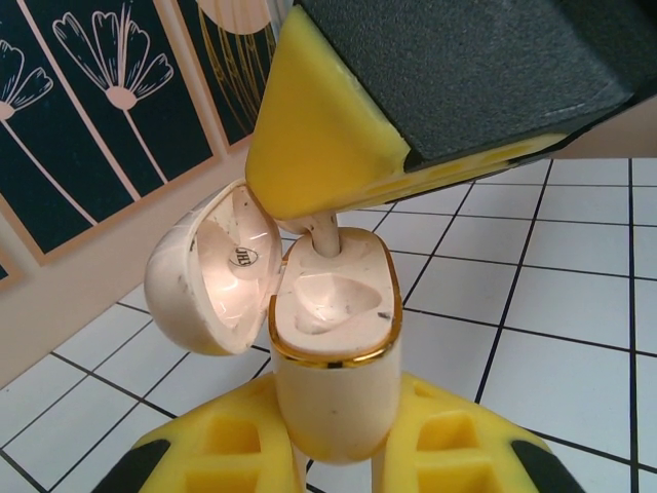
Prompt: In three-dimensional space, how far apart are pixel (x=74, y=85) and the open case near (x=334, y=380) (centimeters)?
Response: Around 60.0 centimetres.

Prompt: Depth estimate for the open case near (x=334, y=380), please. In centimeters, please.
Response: Around 6.0 centimetres.

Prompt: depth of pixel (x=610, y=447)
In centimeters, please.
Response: Around 26.9 centimetres.

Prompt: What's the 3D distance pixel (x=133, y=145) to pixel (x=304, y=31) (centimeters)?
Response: Around 59.7 centimetres.

